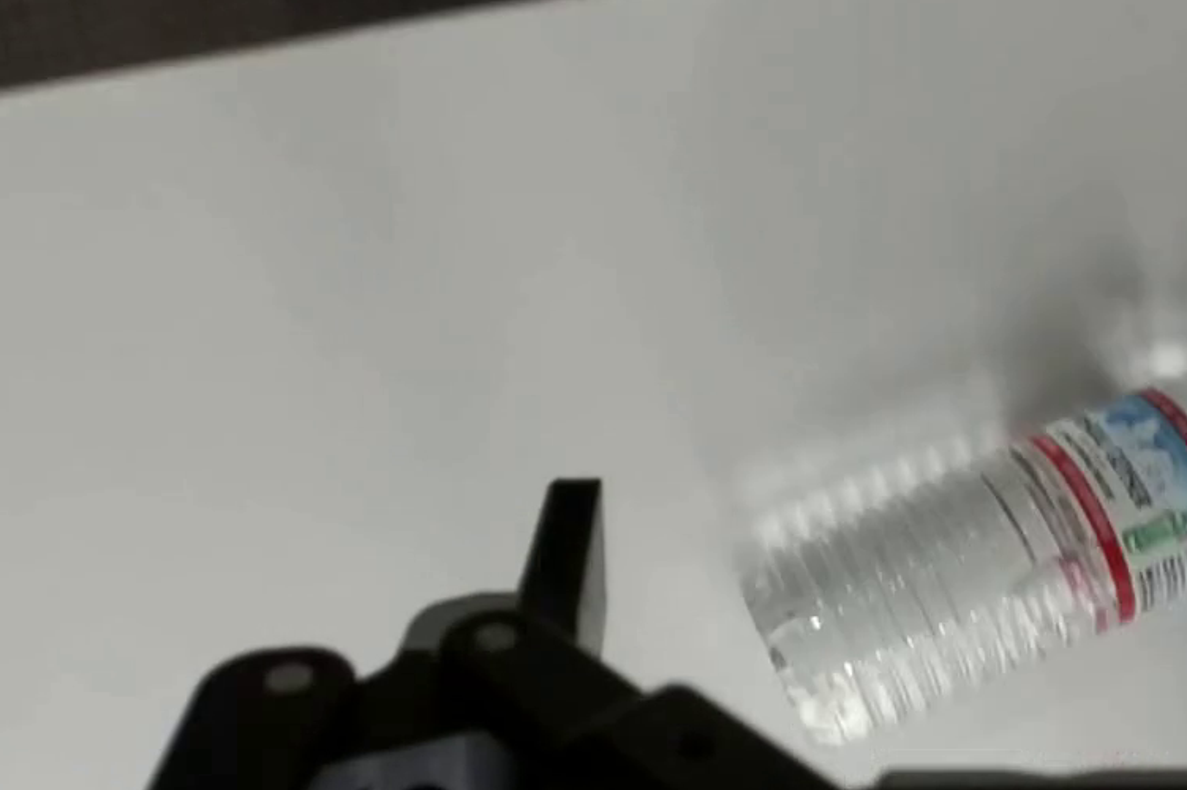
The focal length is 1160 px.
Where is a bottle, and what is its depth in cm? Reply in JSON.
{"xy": [926, 577], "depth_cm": 33.6}
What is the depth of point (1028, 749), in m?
0.417
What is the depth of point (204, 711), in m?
0.103
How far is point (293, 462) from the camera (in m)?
0.363
